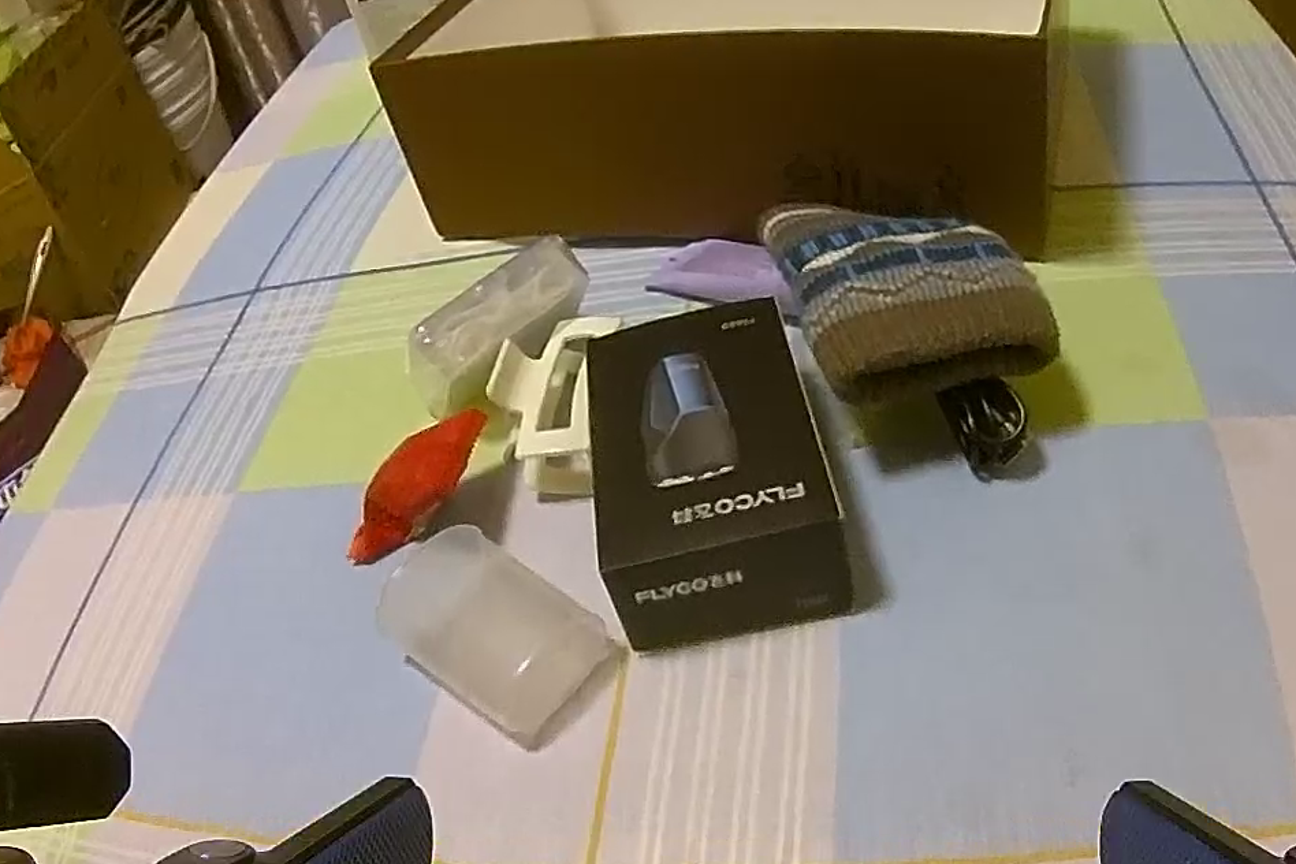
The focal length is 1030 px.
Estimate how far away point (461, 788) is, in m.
0.331
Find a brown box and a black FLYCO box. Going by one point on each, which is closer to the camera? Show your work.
Brown box: at (689, 63), depth ≈ 42.2 cm
Black FLYCO box: at (719, 532), depth ≈ 32.6 cm
Comparison: 32.6 < 42.2
Answer: black FLYCO box
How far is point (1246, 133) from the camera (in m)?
0.504
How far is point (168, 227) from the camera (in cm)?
135.7
